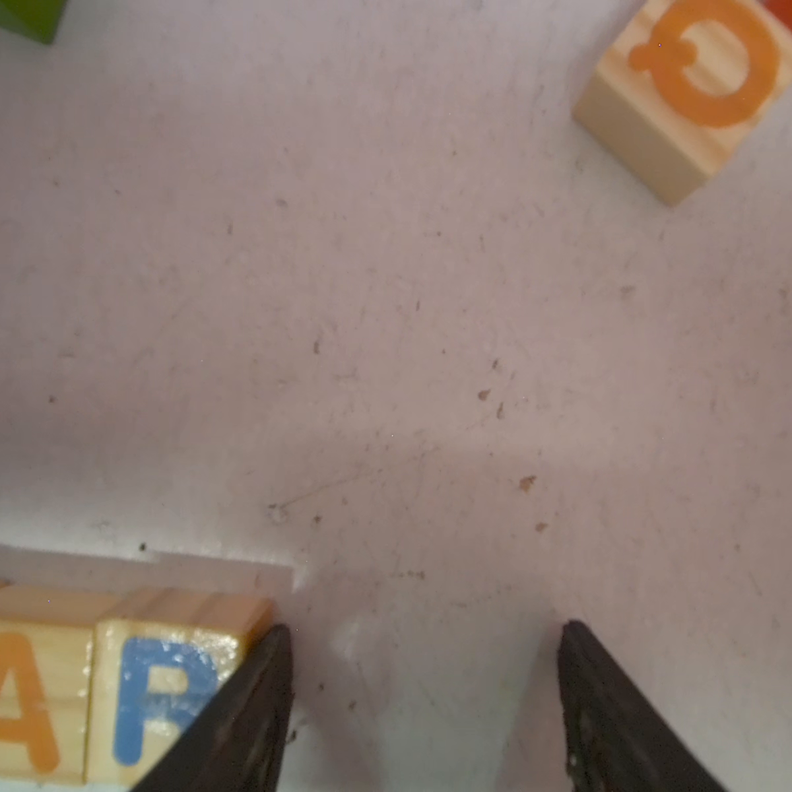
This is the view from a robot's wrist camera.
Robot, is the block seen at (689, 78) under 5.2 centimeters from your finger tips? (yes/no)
No.
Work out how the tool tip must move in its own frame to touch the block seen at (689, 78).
4.8 centimeters to the right, then 10.1 centimeters up, then 3.9 centimeters forward.
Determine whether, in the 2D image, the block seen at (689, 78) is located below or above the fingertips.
Above.
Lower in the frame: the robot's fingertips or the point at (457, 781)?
The point at (457, 781).
